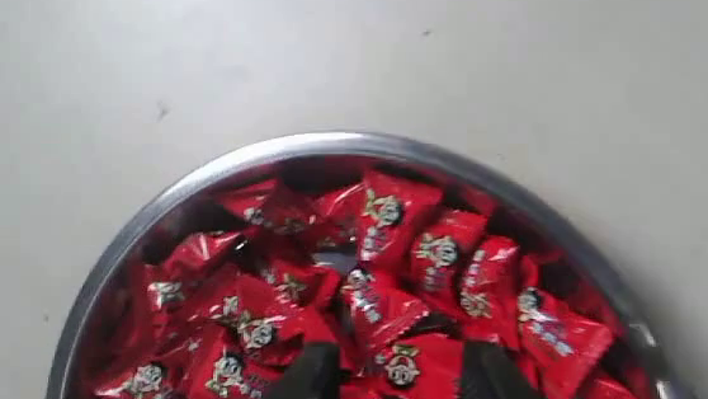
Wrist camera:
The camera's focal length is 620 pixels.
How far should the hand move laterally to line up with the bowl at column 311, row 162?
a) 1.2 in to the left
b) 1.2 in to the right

a)

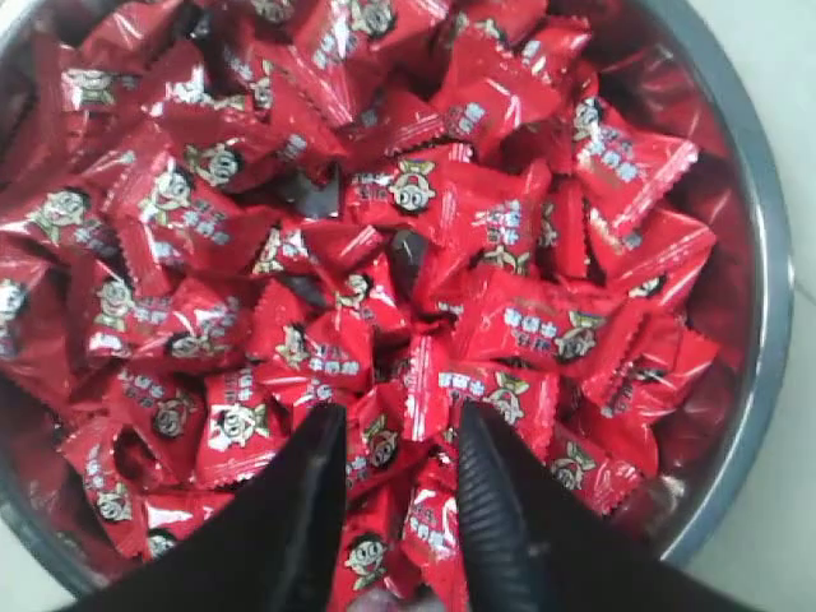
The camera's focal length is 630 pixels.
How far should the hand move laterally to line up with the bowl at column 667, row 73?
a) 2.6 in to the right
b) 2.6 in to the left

a)

